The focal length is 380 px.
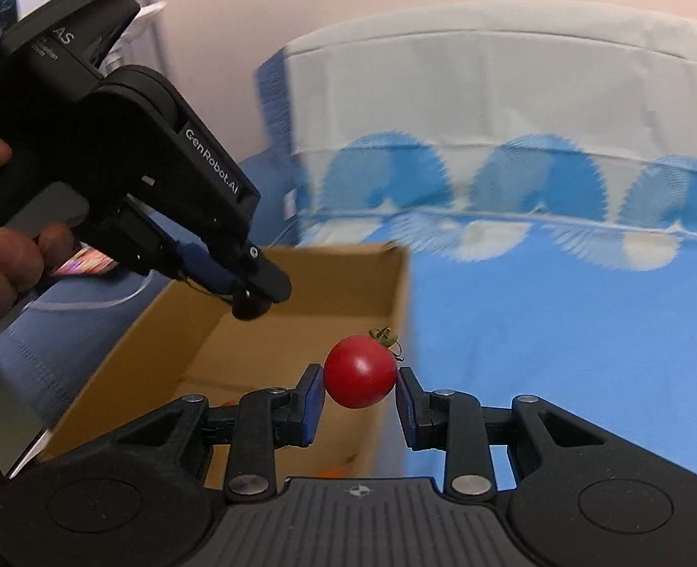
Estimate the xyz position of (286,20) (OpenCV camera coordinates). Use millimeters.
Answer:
(-165, -674, 796)

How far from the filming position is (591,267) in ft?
1.66

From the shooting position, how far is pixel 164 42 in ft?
2.97

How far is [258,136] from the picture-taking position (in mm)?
1016

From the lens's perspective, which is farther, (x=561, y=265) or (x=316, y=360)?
(x=561, y=265)

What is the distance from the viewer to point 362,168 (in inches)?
28.59

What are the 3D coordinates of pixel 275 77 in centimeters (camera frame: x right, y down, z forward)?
(-15.9, -44.2, 72.0)

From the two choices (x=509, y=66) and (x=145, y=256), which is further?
(x=509, y=66)

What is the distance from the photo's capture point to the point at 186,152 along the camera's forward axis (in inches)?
4.60

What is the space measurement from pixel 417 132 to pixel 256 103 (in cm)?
54.0

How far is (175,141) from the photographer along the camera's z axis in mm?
112

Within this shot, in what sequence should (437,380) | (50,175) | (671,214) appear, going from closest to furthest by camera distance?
(50,175) → (437,380) → (671,214)

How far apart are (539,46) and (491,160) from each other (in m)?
0.24

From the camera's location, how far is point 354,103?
684 mm

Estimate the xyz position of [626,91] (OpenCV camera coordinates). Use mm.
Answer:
(497, -348, 477)

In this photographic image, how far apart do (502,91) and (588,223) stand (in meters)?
0.29

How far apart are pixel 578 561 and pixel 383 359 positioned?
0.352 feet

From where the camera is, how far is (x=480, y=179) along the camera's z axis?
0.65 meters

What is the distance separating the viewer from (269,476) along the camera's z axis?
0.06 m

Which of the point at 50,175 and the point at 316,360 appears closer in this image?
the point at 50,175

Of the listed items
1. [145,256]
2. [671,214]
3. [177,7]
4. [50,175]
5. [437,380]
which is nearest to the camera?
[50,175]

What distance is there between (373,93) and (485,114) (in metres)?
0.21

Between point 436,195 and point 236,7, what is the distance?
77.1 centimetres
